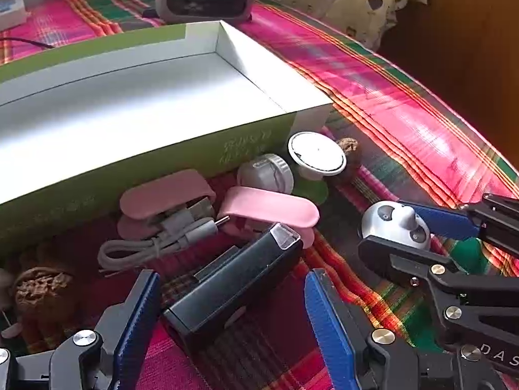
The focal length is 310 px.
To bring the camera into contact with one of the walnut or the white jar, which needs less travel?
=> the walnut
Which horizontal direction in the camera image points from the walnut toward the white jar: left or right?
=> right
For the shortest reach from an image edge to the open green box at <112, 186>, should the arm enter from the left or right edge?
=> left
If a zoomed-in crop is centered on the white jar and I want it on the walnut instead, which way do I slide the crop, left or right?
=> left
